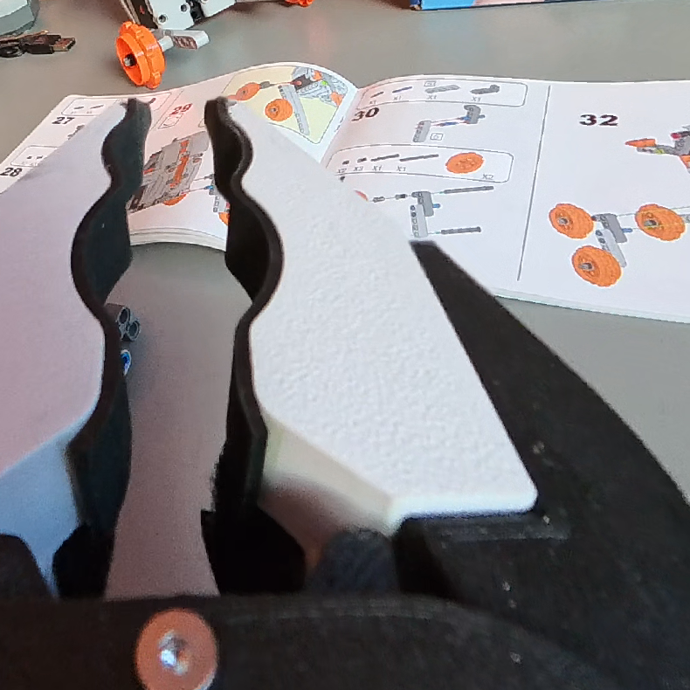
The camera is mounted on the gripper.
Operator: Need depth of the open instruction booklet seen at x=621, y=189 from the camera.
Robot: Maybe 25.5 cm.
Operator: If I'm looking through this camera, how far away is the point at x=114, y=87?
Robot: Somewhere near 38.4 cm.
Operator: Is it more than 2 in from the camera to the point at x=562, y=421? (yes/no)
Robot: yes
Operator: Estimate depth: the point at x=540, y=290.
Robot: Around 23.2 cm.
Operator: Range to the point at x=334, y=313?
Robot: The point at x=334, y=313 sits about 8.7 cm away.
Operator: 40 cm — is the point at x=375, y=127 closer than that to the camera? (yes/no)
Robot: yes
